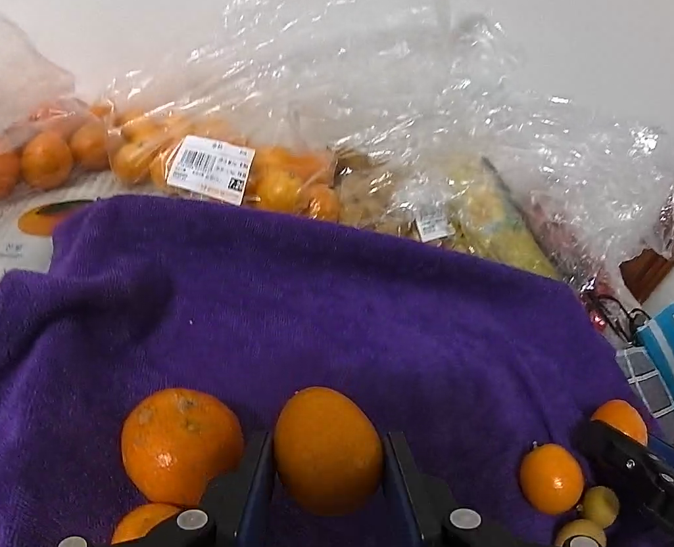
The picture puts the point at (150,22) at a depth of 9.7 in.
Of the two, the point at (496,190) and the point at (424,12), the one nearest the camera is the point at (424,12).
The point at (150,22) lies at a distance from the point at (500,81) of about 11.1 in.
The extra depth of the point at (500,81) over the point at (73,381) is 7.3 in.
